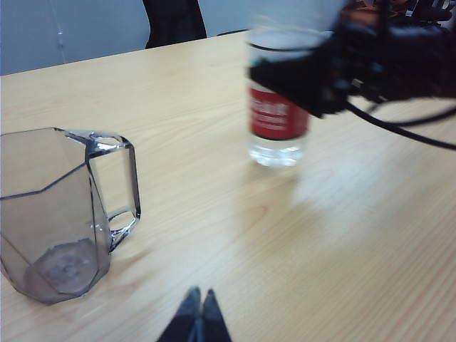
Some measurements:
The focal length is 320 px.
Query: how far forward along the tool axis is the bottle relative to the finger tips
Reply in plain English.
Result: About 22.3 cm.
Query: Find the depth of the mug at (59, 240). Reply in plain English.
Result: The depth is 19.7 cm.
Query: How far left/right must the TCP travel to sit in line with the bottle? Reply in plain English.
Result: It comes to 5.1 cm to the right.
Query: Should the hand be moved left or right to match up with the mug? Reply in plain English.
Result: From what I can see, left.
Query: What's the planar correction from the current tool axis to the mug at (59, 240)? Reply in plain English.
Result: Shift 9.8 cm to the left and 5.3 cm down.
